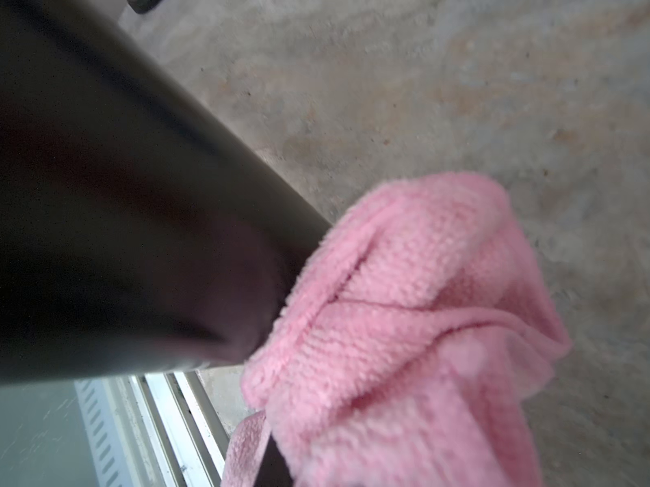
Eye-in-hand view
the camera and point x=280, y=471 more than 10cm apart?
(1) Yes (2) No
2
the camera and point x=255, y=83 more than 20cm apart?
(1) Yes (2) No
1
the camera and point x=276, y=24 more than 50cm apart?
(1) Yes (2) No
2
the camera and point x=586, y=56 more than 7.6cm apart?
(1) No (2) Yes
2
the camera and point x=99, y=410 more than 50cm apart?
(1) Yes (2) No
2
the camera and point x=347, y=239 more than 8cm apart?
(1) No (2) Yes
1
